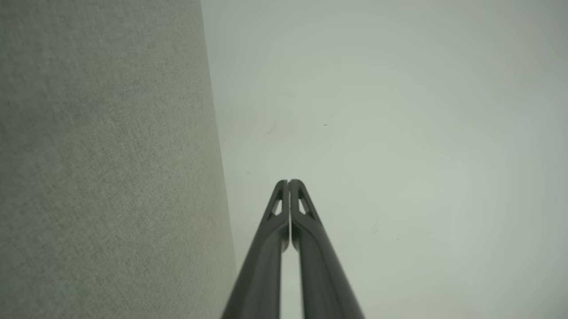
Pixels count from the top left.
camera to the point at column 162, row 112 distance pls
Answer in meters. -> I'd estimate 0.198 m.
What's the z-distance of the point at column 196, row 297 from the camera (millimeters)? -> It's about 298 mm away.
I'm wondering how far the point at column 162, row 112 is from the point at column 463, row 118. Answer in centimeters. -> It comes to 56.5 cm.
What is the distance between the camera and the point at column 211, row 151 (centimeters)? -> 34.4 cm from the camera.
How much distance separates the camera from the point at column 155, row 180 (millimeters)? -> Its depth is about 190 mm.
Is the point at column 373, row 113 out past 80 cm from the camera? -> No
